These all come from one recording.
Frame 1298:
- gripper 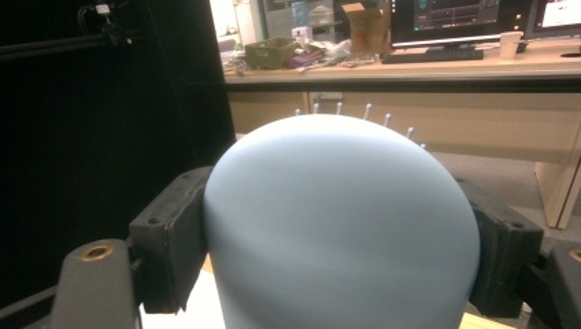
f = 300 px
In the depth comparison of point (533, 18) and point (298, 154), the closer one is point (298, 154).
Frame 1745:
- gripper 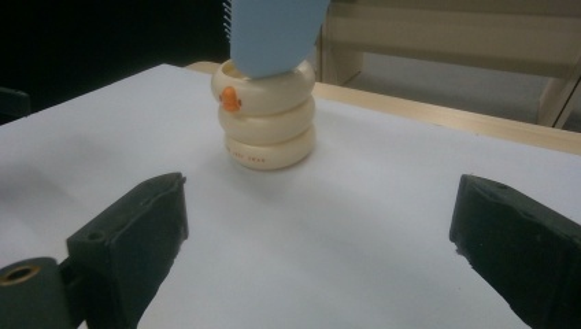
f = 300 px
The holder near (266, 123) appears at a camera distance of twenty-eight centimetres.
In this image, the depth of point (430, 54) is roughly one hundred fifty centimetres.
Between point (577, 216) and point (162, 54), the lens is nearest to point (577, 216).
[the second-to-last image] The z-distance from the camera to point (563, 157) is one hundred twenty-five centimetres.
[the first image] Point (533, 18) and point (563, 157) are sixty-four centimetres apart.
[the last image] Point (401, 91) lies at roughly two hundred one centimetres from the camera.
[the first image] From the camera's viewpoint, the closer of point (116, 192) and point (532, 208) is point (116, 192).
